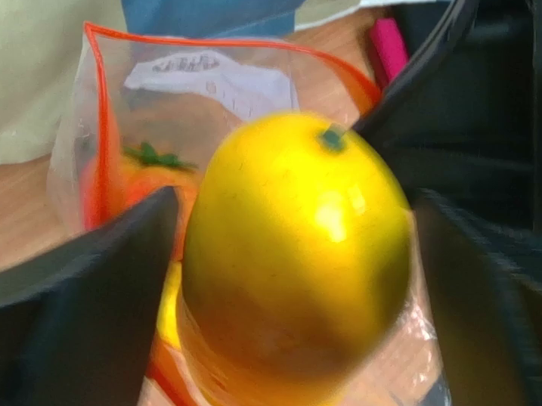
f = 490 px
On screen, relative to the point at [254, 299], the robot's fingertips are higher.
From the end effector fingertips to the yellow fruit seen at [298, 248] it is 1.3 inches.
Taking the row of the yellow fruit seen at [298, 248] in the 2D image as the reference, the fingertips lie above it.
